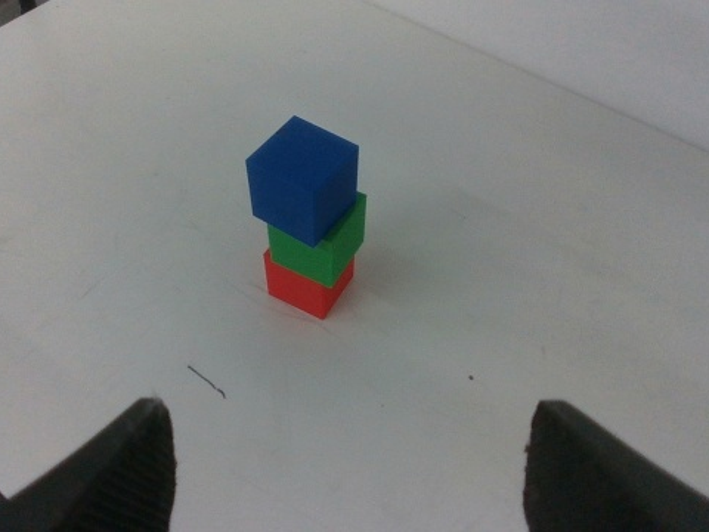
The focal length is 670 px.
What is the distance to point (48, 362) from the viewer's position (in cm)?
47.1

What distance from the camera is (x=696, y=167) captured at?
2.063 feet

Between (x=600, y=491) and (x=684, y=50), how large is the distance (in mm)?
603

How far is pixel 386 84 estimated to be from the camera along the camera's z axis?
0.685m

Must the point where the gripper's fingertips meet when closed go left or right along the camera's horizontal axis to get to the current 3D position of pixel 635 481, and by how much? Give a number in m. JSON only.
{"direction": "right", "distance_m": 0.038}

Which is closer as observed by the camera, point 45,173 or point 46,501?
point 46,501

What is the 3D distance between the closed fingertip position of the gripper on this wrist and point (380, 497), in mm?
330

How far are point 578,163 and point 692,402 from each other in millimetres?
239

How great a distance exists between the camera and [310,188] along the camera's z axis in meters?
0.392

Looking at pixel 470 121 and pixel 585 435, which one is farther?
pixel 470 121

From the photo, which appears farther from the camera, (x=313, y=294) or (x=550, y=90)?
(x=550, y=90)

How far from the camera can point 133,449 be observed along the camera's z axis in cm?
9.3

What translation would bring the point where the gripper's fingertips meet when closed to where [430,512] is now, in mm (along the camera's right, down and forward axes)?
(49, 122, 305)

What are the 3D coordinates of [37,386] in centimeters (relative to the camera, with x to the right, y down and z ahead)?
(-22.4, 8.5, 46.0)

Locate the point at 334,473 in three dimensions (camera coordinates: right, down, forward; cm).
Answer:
(-1.3, 13.5, 43.5)

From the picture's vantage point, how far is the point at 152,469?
3.99 inches

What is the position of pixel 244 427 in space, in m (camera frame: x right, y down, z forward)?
(-0.075, 0.110, 0.450)

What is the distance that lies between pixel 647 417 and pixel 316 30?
1.672 feet

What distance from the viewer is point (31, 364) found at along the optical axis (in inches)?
18.52

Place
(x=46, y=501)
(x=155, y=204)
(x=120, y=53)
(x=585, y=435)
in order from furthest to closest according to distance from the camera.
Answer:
(x=120, y=53) > (x=155, y=204) > (x=585, y=435) > (x=46, y=501)

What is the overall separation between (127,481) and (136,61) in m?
0.679

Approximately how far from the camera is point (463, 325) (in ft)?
1.679

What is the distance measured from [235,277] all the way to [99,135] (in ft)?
0.718

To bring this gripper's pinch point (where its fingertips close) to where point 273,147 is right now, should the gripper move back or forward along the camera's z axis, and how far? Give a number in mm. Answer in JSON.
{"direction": "forward", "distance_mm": 291}

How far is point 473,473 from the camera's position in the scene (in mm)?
442

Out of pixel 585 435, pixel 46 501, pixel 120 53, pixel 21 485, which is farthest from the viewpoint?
pixel 120 53

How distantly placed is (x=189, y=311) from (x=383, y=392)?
0.525 ft
